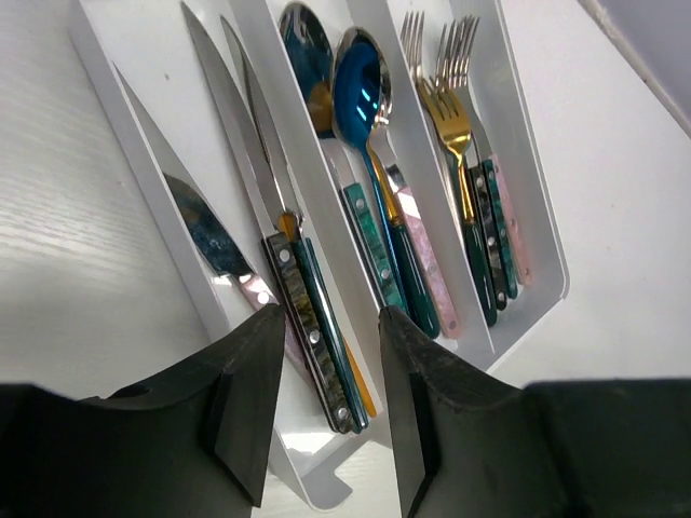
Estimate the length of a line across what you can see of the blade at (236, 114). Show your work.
Actual size ~ 1.5 cm
Edge pixels: (221, 120), (248, 110)
Size in the image = sqrt((248 - 221)**2 + (120 - 110)**2) = 29 px
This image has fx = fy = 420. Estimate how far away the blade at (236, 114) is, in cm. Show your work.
Distance = focal length * actual size / size in the image = 420 * 1.5 / 29 = 21.7 cm
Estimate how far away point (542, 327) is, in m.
0.392
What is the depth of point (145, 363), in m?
0.192
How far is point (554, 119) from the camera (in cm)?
41.5
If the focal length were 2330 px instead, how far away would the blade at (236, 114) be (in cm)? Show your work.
Distance = focal length * actual size / size in the image = 2330 * 1.5 / 29 = 120.5 cm
